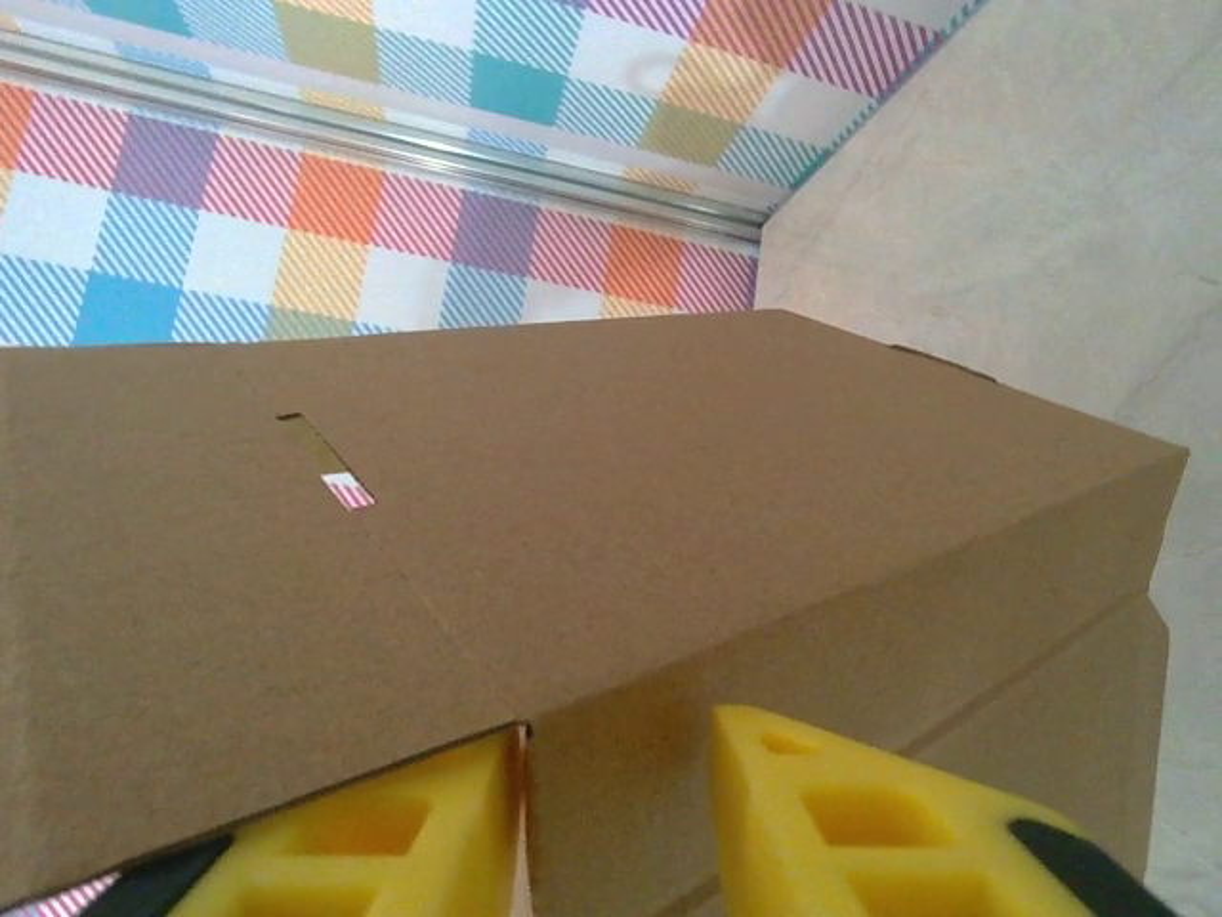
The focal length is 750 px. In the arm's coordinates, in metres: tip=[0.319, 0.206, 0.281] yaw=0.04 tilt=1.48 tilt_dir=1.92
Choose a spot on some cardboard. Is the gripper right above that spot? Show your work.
Cardboard: pixel (642, 524)
Spot straight below the gripper: (614, 744)
Error right in the picture ≈ 0.001 m
Error up in the picture ≈ 0.035 m
Picture right, in the arm's axes = (cos(yaw), sin(yaw)) = (cos(0.04), sin(0.04)) = (0.999, 0.040)
Picture up, in the arm's axes = (-sin(yaw), cos(yaw)) = (-0.040, 0.999)
Move = error right · picture right + error up · picture up = 0.001 · (0.999, 0.040) + 0.035 · (-0.040, 0.999) = (0.000, 0.035) m
New position = tip + move = (0.319, 0.206) + (0.000, 0.035) = (0.319, 0.241) m
Length of the move = √(0.000² + 0.035²) = 0.035 m
Lined up (within 0.02 m)? 0.035 ≥ 0.02, so no
